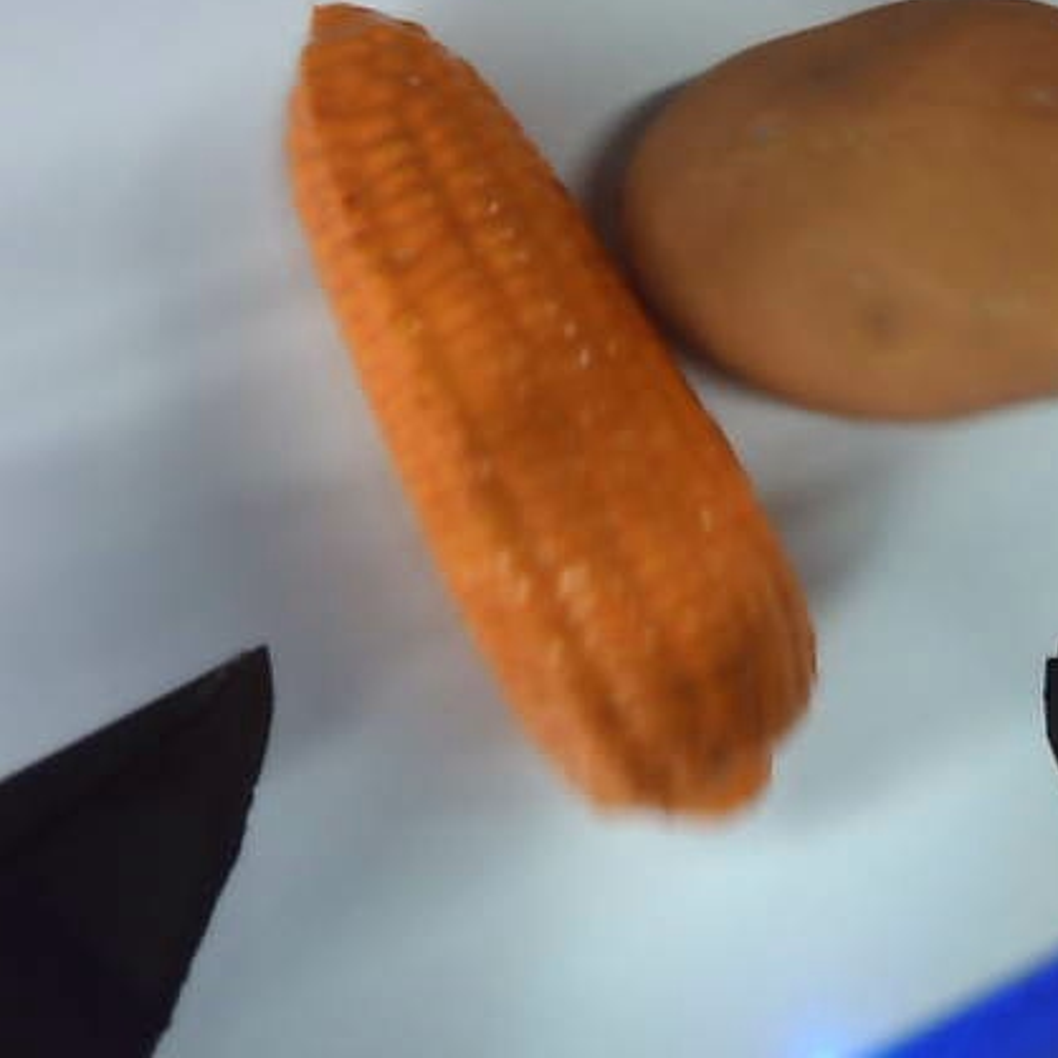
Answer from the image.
I'd like the distance from the camera to the potato. Reply in plain English.
Answer:
The potato lies at roughly 15.5cm from the camera.
the corn how wide
Reply in plain English.
Answer:
For the corn, the width is 4.2cm.
What depth does the camera see the corn at? Reply in plain English.
Answer:
Relative to the camera, the corn sits at a depth of 15.4cm.
Please, the length of the corn? Reply in plain English.
Answer:
Physically, the corn is about 13.3cm in length.
Distance between the corn at (x=542, y=401) and the potato at (x=922, y=198) please
Reply in plain English.
Answer:
The 3D distance between the corn and the potato comes to 5.8cm.
